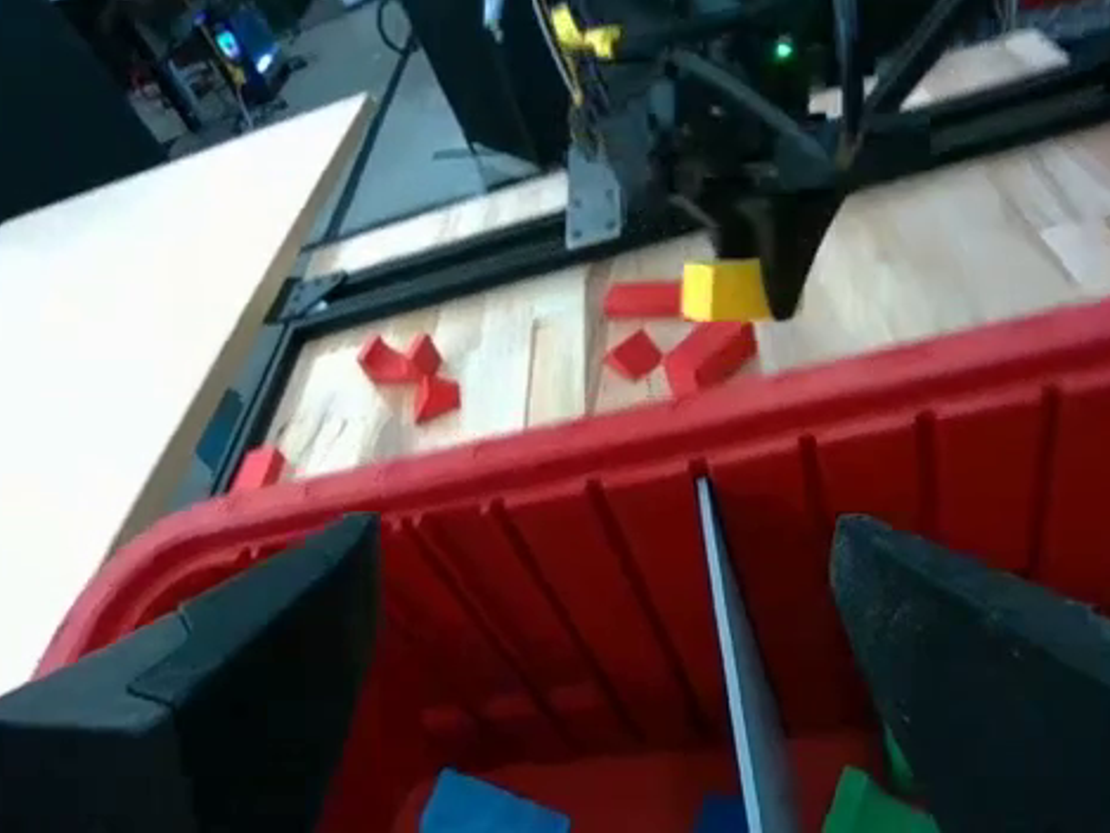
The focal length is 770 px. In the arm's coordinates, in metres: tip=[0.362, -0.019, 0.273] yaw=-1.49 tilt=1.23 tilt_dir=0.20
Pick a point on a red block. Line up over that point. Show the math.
Red block: pixel (718, 346)
Spot straight below the gripper: below the image
Offset right in the image ~ 0.036 m
Offset up in the image ~ 0.352 m
Image right, in the arm's axes = (cos(yaw), sin(yaw)) = (cos(-1.49), sin(-1.49)) = (0.081, -0.997)
Image up, in the arm's axes = (-sin(yaw), cos(yaw)) = (0.997, 0.081)
Move = offset right * image right + offset up * image up = 0.036 * (0.081, -0.997) + 0.352 * (0.997, 0.081) = (0.354, -0.007) m
Goal = tip + move = (0.362, -0.019) + (0.354, -0.007) = (0.716, -0.026) m
Distance to move = sqrt(0.354**2 + (-0.007)**2) = 0.354 m
Lined up to begin with (within 0.02 m)? 0.354 >= 0.02, so no
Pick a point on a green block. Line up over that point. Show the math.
Green block: pixel (855, 796)
Spot straight below the gripper: below the image
Offset right in the image ~ 0.037 m
Offset up in the image ~ 0.061 m
Image right, in the arm's axes = (cos(yaw), sin(yaw)) = (cos(-1.49), sin(-1.49)) = (0.081, -0.997)
Image up, in the arm's axes = (-sin(yaw), cos(yaw)) = (0.997, 0.081)
Move = offset right * image right + offset up * image up = 0.037 * (0.081, -0.997) + 0.061 * (0.997, 0.081) = (0.064, -0.032) m
Goal = tip + move = (0.362, -0.019) + (0.064, -0.032) = (0.426, -0.051) m
Distance to move = sqrt(0.064**2 + (-0.032)**2) = 0.072 m
Lined up to begin with (within 0.02 m)? 0.072 >= 0.02, so no
